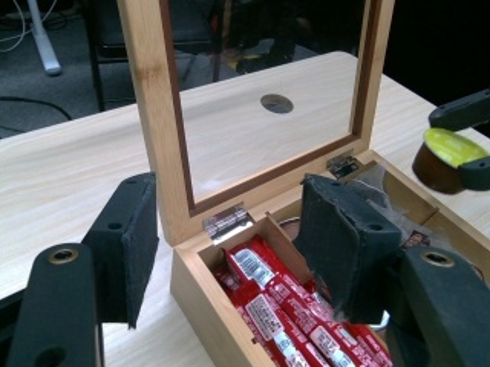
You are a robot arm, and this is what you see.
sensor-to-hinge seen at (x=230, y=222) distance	25.4 centimeters
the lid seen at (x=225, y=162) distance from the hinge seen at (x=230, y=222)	4.6 centimeters
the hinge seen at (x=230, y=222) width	2.0 centimeters
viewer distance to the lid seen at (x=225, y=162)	24.4 centimeters
